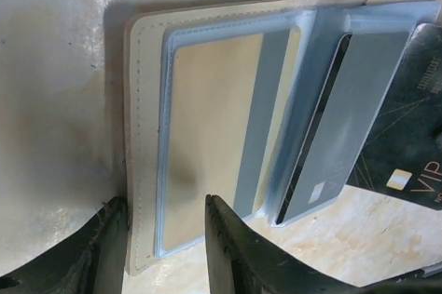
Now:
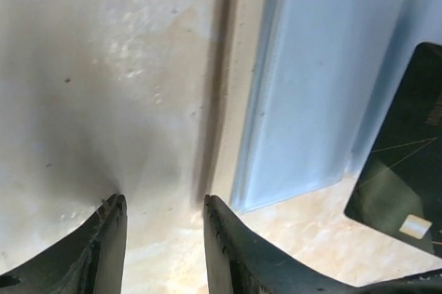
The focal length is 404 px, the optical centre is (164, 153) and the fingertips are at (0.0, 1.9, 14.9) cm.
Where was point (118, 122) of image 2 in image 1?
[40, 176]
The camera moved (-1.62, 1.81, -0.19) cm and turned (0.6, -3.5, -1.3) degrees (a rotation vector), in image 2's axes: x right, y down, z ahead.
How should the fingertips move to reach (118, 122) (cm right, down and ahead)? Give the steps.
Match in image 1: (40, 176)
Lens distortion: small
With the camera's turn undone = (40, 176) rotated by (-0.6, 3.5, 1.3) degrees = (66, 177)
Shift in y = 177 - 122 = 55 px
Pixels from centre = 177 - 153 = 24 px
Depth = (focal length * move down - pixels from centre * move ahead) / shift = (404 * 1.81 - 24 * (-0.19)) / 55 = (731.24 - (-4.56)) / 55 = 735.8 / 55 = 13.4 cm
Right of the camera = (x - centre x) * depth / focal length = (118 - 164) * 13.4 / 404 = -1.5 cm
Down from the camera = (y - centre y) * depth / focal length = (122 - 153) * 13.4 / 404 = -1.0 cm
Offset = (right, down, depth) - fingertips = (-1.5, -1.0, 13.4) - (0.0, 1.9, 14.9) = (-1.5, -2.9, -1.5) cm
Between the fingers? no
